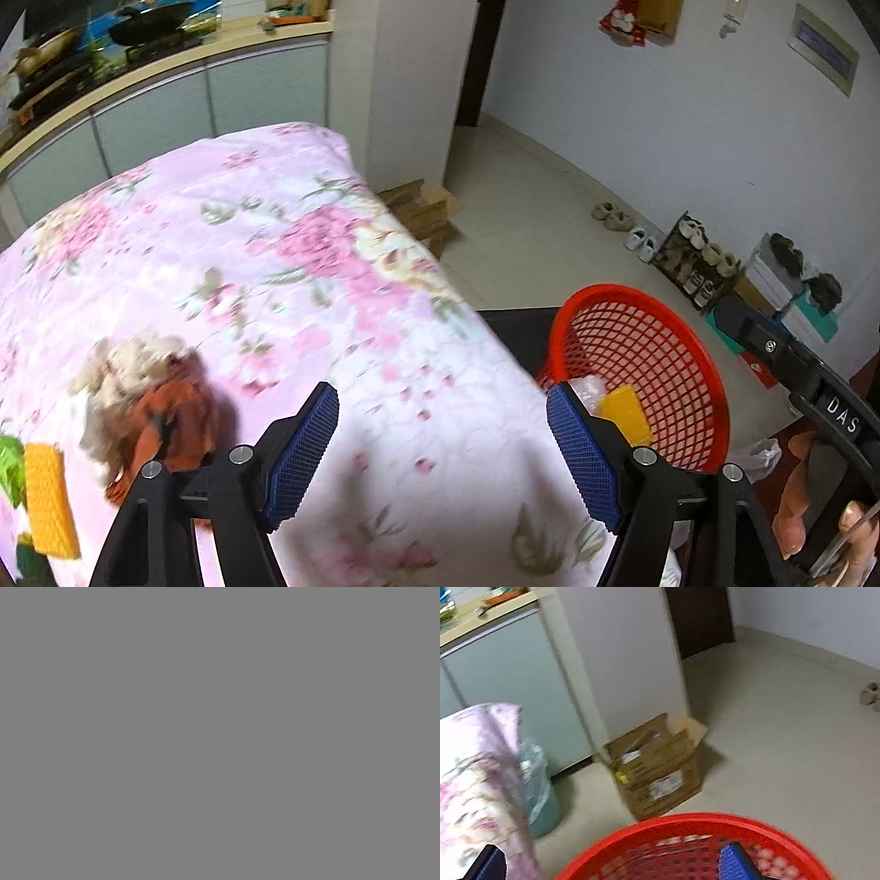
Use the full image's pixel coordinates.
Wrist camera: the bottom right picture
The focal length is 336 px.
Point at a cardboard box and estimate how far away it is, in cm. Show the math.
Position in the image: (660, 766)
Edges: (617, 788), (697, 745)
Span in the image = √((697 − 617)² + (788 − 745)²) = 91 px
True span ≈ 29.5 cm
Distance from the camera = focal length × true span ÷ span in the image = 336 × 29.5 ÷ 91 = 108.9 cm
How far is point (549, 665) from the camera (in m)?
1.181
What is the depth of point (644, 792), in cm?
107.0
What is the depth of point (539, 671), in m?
1.173
